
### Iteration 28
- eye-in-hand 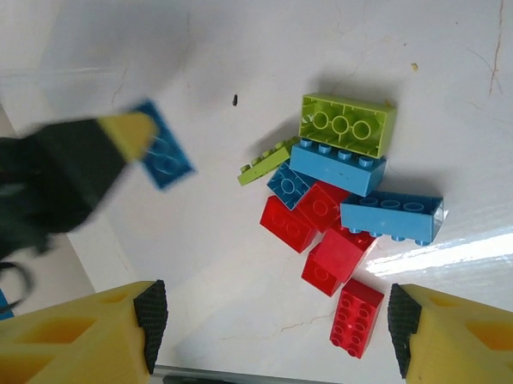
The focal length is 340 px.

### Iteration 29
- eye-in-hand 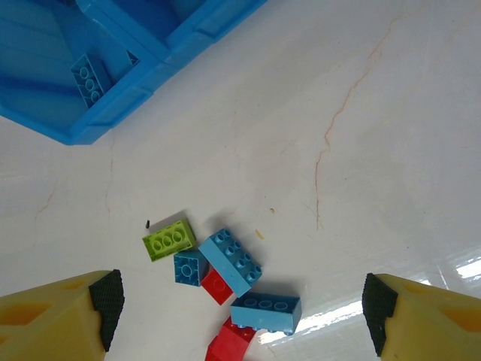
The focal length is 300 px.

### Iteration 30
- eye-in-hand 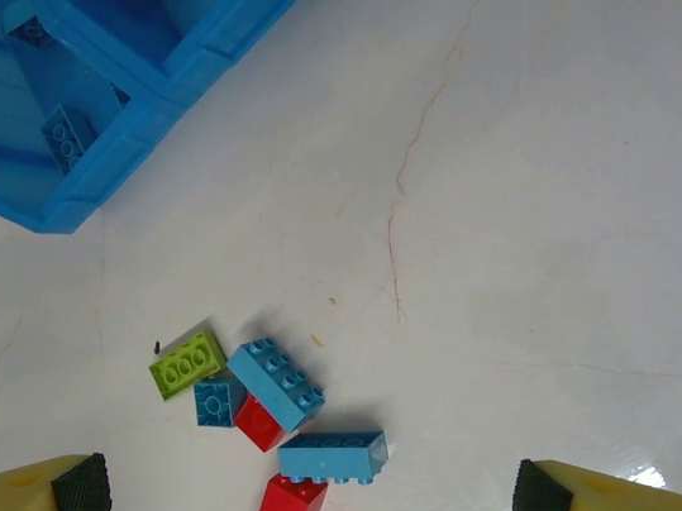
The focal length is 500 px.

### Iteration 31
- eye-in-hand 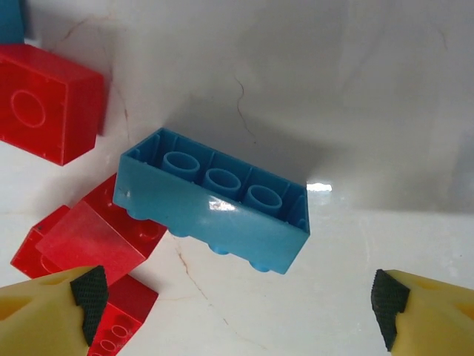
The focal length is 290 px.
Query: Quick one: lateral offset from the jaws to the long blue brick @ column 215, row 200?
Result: left 8 mm
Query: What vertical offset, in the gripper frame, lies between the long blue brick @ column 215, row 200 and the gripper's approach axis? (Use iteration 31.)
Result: up 26 mm
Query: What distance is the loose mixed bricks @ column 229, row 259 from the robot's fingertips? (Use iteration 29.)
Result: 197 mm
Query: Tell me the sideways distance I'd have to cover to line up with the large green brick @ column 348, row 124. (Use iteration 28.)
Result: right 49 mm
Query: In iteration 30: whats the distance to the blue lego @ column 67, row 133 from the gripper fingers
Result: 398 mm
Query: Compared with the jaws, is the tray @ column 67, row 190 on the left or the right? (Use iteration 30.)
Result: left
